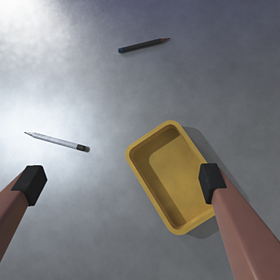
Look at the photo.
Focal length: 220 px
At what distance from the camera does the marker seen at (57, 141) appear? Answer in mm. 455 millimetres.
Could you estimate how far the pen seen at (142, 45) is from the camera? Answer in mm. 457 millimetres.
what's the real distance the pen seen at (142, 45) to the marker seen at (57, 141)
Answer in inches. 10.4 inches.
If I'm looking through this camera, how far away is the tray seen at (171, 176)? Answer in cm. 40.7 centimetres.
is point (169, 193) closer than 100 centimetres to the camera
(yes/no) Yes.
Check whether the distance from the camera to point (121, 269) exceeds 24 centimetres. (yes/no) Yes.
